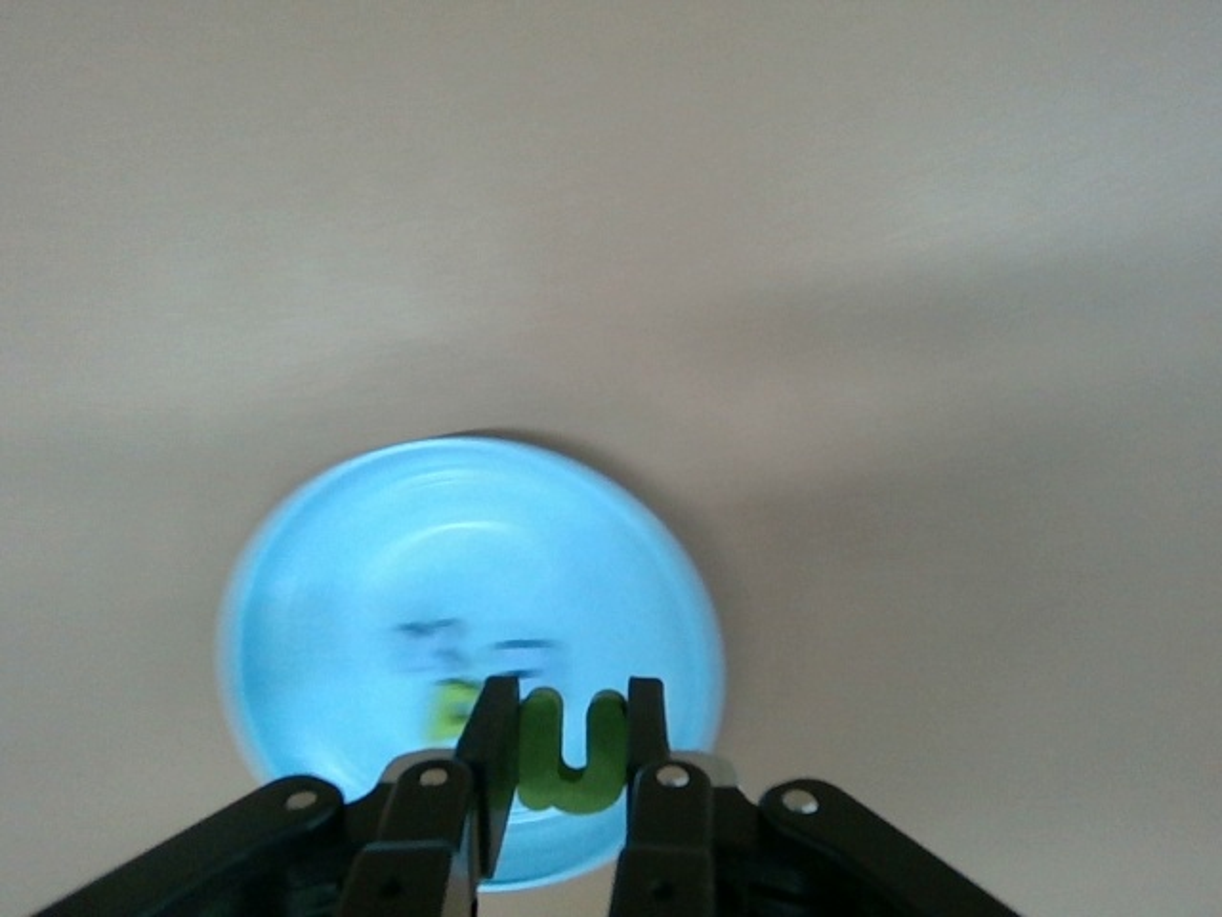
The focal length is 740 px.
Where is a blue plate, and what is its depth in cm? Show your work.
Location: (440, 564)
Edges: (220, 644), (696, 575)
Size in pixels = √((696 − 220)² + (644 − 575)²) = 481 px
Actual size ≈ 19.5 cm
Distance = focal length × actual size ÷ size in pixels = 740 × 19.5 ÷ 481 = 30.0 cm
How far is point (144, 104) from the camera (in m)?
0.283
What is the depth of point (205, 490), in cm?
31.5
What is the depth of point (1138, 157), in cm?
28.0
